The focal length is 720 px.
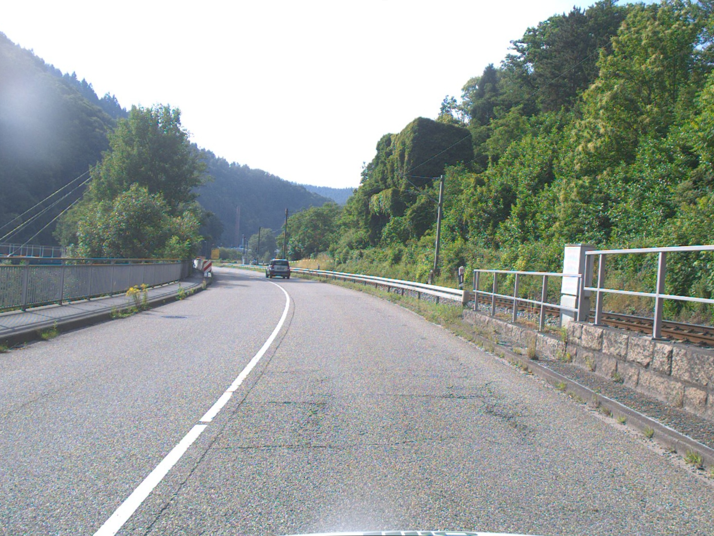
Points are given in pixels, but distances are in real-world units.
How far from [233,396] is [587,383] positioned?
4.35 meters

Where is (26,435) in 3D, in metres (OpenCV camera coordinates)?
(-2.88, 1.39, 6.39)

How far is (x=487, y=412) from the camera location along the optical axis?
7612 mm

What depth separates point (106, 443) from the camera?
245 inches

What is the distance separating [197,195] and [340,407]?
6425cm

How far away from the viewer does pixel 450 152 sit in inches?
3022

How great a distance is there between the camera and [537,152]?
44920 millimetres

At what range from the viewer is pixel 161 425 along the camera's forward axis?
271 inches

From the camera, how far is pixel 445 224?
5616 cm

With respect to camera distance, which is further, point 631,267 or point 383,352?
point 631,267

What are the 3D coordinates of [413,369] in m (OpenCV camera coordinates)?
(0.84, 1.43, 10.73)

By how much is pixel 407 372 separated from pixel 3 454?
5756mm

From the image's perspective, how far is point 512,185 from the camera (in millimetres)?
47200

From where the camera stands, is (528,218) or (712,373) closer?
(712,373)

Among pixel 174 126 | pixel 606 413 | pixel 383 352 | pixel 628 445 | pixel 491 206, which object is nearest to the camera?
pixel 628 445

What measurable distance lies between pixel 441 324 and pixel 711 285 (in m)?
7.67

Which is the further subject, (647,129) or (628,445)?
(647,129)

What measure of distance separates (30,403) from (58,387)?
93 cm

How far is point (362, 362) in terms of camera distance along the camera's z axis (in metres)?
11.5

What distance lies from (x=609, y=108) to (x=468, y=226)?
765 inches

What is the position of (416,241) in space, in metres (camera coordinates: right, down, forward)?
(5.64, -2.34, 67.72)

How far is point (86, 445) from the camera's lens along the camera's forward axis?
6128 millimetres

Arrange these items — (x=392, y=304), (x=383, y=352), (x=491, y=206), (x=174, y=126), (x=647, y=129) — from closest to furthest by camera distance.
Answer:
(x=383, y=352), (x=392, y=304), (x=647, y=129), (x=491, y=206), (x=174, y=126)
